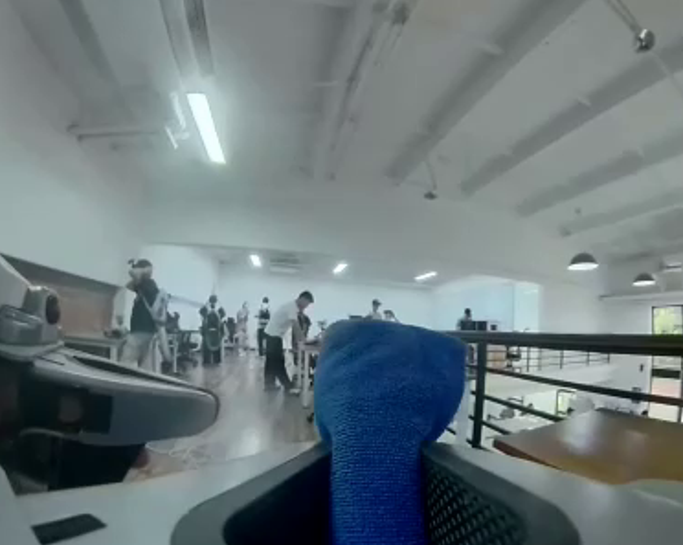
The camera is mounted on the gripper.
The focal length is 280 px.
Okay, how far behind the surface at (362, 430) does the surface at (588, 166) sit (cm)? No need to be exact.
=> 308 centimeters
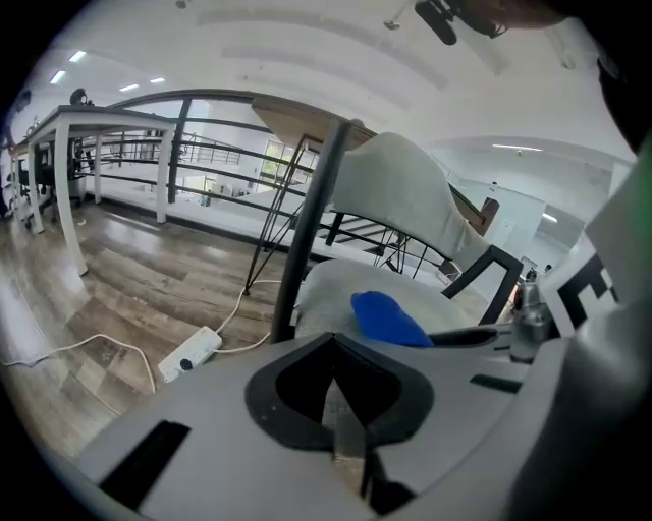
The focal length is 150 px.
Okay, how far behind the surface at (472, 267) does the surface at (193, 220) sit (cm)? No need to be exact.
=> 53 centimeters
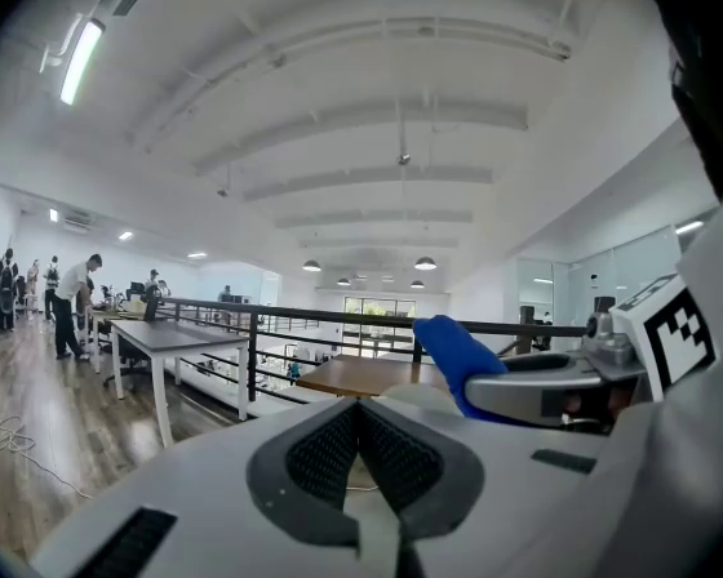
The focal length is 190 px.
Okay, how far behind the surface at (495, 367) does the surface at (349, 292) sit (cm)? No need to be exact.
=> 671 centimeters
